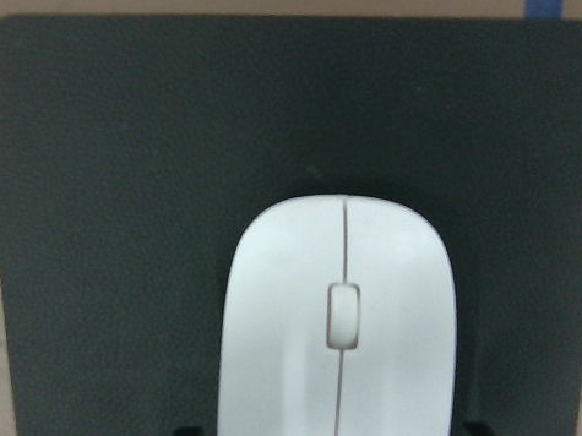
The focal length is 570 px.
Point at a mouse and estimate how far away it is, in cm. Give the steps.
Position in the image: (337, 364)
Edge pixels: (219, 366), (453, 366)
Size in the image = 453 − 219 = 234 px
True size ≈ 5.7 cm
Distance = focal length × true size ÷ size in the image = 570 × 5.7 ÷ 234 = 13.9 cm
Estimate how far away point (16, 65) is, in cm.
14.0
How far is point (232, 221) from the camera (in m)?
0.151
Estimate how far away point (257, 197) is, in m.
0.150
